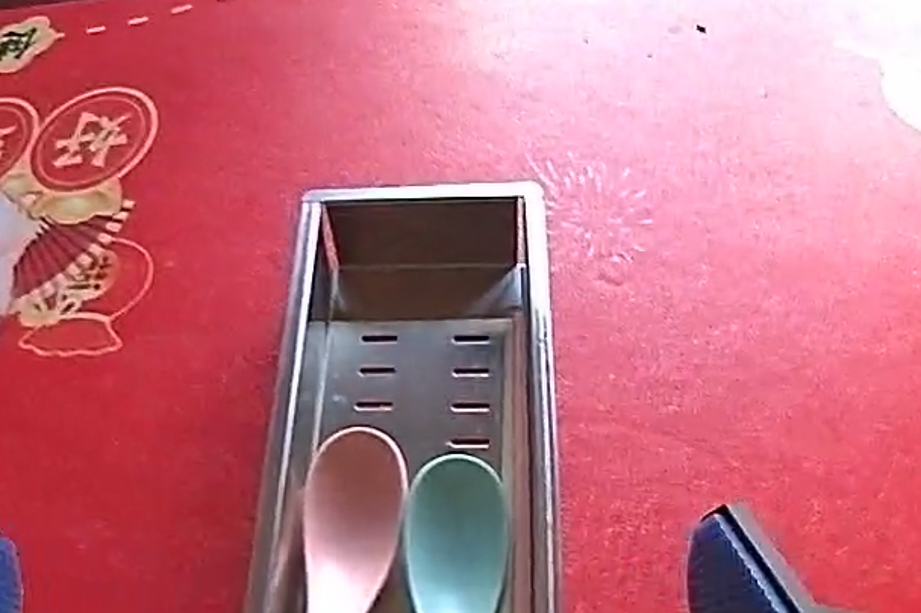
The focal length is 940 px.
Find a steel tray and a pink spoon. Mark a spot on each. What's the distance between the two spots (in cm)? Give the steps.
Steel tray: at (276, 492), depth ≈ 30.1 cm
Pink spoon: at (343, 598), depth ≈ 30.0 cm
Gap in the image plane ≈ 4.3 cm
Depth gap = 30.1 - 30.0 = 0.1 cm
Distance = √(gap in the image plane² + depth gap²) = √(4.3² + 0.1²) = 4.3 cm
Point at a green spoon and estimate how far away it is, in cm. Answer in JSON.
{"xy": [453, 612], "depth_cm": 29.3}
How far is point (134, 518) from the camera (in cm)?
34.6
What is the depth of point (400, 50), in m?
0.505
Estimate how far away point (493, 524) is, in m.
0.309
